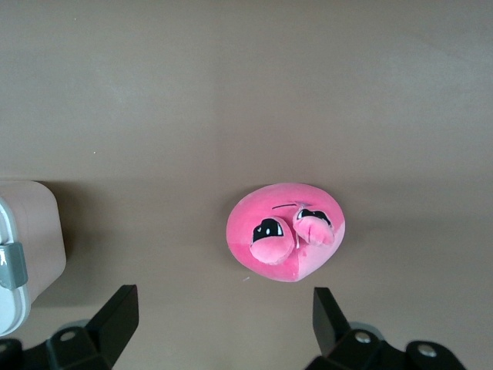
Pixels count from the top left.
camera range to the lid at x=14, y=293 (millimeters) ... 428
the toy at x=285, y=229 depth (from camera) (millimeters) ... 370
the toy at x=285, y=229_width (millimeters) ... 172
